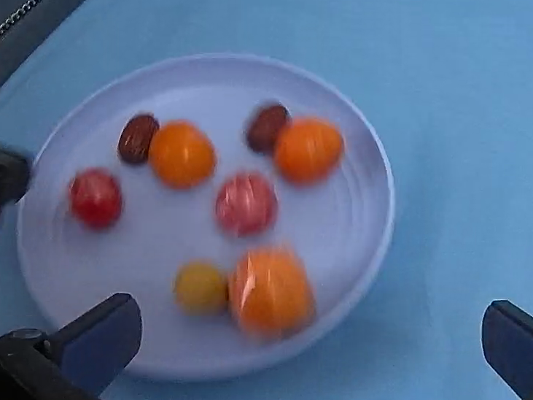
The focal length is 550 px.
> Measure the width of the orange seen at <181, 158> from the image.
About 3.9 cm.
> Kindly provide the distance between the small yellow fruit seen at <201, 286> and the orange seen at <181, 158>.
Estimated: 7.4 cm.
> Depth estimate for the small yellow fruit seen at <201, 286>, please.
Approximately 25.0 cm.
